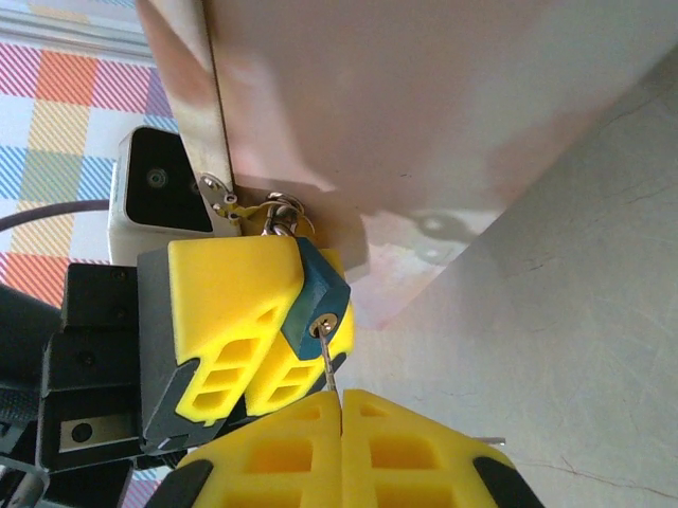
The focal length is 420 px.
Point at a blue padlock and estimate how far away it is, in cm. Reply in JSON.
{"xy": [318, 290], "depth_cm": 10.3}
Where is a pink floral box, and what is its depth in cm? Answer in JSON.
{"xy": [402, 106], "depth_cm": 8.2}
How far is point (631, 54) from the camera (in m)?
0.063
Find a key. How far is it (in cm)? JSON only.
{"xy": [328, 362], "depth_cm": 11.0}
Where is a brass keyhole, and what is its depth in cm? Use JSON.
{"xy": [323, 326], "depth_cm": 10.8}
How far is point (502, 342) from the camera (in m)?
0.205
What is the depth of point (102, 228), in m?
0.694
